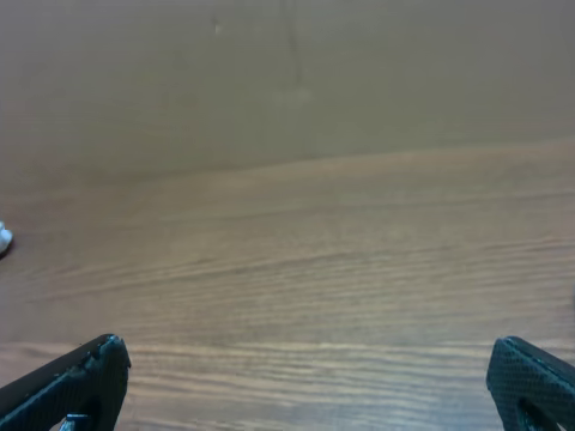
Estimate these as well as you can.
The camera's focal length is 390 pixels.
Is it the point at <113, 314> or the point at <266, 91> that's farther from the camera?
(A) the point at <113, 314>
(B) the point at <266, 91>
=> B
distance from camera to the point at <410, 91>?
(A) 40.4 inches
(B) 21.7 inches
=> B
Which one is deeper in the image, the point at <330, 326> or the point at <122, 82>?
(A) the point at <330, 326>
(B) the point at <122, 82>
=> B
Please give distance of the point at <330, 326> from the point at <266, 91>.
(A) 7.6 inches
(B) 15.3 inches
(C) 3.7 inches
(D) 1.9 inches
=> B
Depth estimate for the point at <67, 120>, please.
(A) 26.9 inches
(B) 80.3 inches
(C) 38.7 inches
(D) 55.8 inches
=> A
